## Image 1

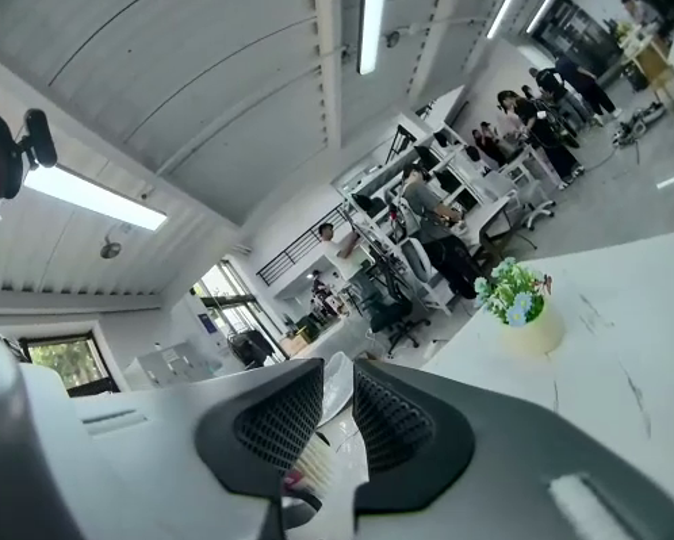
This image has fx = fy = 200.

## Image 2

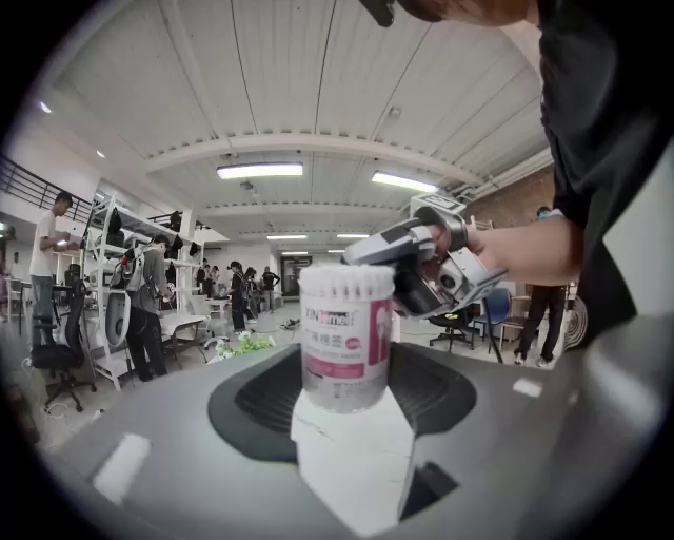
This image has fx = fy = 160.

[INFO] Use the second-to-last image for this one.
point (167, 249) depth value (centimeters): 225
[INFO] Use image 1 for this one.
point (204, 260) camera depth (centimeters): 281
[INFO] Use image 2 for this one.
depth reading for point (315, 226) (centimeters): 498
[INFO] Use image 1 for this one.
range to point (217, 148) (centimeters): 166
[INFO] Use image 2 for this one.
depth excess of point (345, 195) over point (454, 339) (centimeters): 122
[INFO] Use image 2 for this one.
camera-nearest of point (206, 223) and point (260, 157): point (260, 157)
